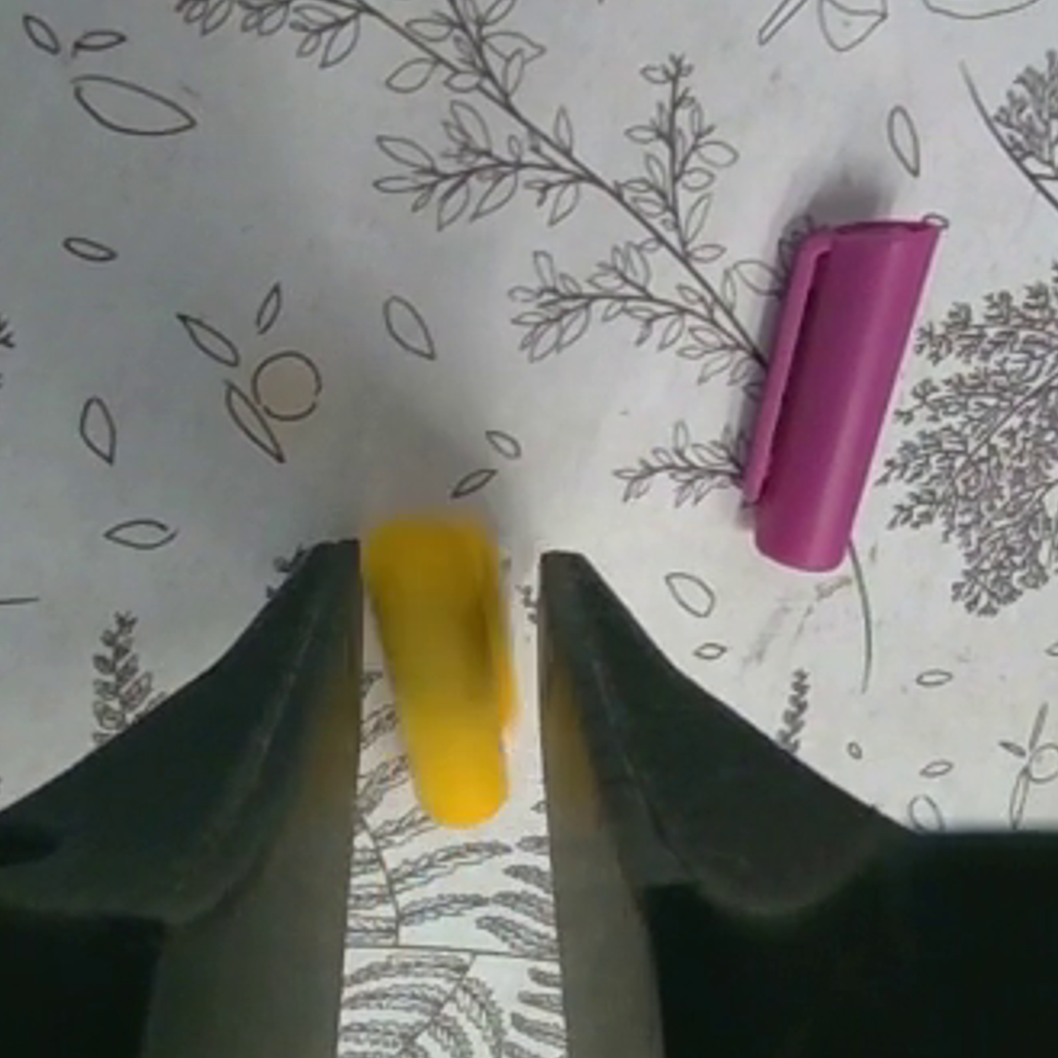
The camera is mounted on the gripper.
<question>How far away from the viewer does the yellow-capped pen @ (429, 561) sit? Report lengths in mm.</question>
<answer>152 millimeters.</answer>
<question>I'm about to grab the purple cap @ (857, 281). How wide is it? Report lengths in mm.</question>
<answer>14 millimeters.</answer>
